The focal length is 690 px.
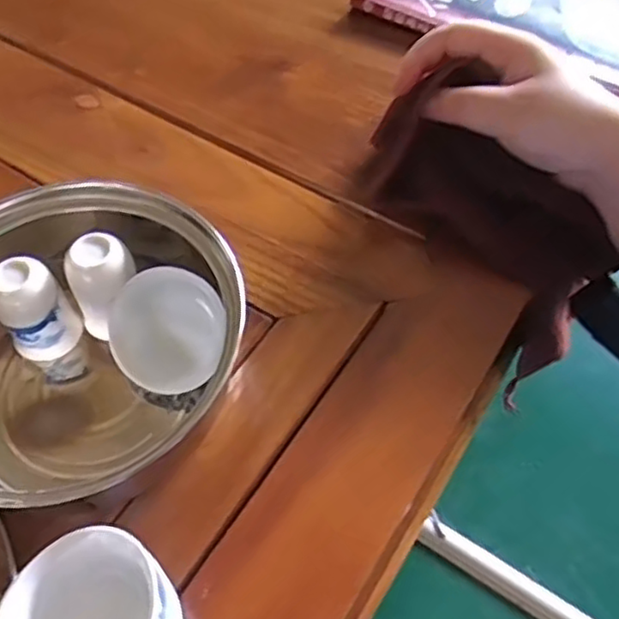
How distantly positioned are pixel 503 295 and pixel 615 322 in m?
0.068

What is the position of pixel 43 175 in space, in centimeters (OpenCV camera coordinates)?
(-17.6, -8.9, 44.8)

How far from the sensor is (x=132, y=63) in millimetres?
511

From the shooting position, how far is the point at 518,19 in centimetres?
53.9

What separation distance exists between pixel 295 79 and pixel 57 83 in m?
0.177

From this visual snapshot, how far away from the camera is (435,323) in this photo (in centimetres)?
39.7

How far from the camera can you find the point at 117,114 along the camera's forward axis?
48.7 cm

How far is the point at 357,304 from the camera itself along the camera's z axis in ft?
1.296

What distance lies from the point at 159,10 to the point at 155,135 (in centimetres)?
13.5

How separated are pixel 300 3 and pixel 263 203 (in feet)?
0.700

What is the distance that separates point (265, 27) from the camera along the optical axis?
53.1 centimetres

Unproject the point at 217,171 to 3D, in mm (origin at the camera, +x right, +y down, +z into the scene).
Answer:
(-62, -93, 457)

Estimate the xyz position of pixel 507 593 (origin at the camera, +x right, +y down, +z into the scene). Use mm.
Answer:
(300, 429, 1063)

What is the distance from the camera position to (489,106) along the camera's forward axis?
38.8cm

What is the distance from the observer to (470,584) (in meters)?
1.063

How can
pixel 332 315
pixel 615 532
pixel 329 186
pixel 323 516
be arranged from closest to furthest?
1. pixel 323 516
2. pixel 332 315
3. pixel 329 186
4. pixel 615 532

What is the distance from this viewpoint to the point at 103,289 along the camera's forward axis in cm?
34.2

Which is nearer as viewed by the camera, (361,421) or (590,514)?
(361,421)

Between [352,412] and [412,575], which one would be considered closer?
[352,412]

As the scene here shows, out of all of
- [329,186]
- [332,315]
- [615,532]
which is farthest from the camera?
[615,532]

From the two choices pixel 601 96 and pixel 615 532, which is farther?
pixel 615 532

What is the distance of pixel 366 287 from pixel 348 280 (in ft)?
0.037

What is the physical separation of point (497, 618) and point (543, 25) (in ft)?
2.795
